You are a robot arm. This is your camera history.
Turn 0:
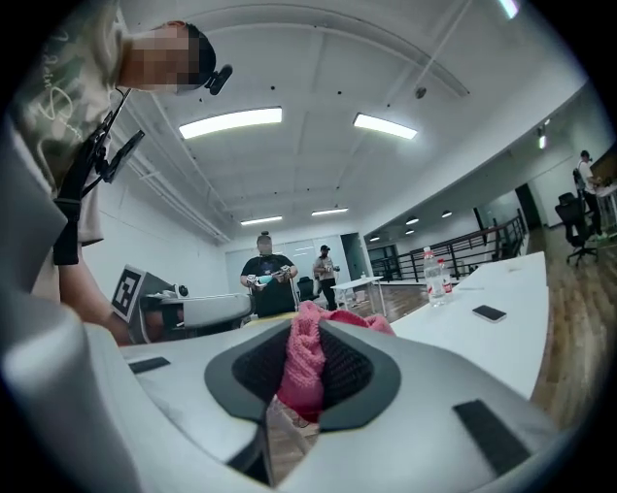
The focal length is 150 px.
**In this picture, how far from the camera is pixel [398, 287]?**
3.91 meters from the camera.

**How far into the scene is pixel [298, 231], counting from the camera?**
That's 5.22 meters.

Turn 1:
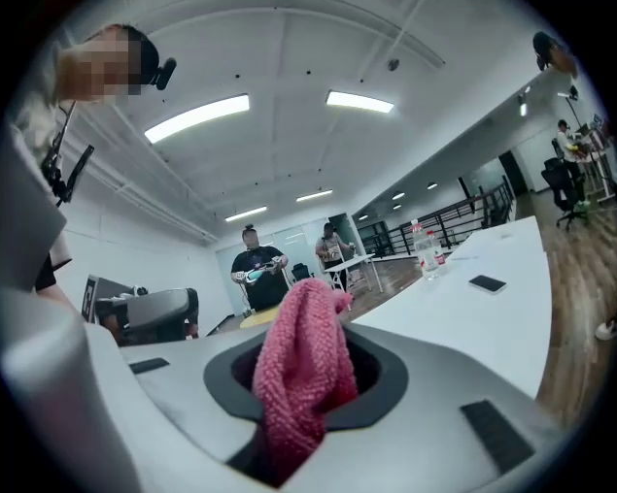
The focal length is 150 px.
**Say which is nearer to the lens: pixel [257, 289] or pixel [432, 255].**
Pixel [432, 255] is nearer the lens.

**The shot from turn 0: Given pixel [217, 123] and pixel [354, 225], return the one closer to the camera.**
Going with pixel [217, 123].

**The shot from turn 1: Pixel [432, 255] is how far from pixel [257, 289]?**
Just about 1.52 meters.

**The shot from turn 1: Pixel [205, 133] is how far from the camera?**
About 1.81 meters.

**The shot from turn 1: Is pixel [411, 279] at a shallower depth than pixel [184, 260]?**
Yes

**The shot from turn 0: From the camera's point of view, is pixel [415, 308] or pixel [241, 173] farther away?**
Pixel [241, 173] is the farther one.

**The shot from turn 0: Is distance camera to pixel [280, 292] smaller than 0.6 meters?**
No

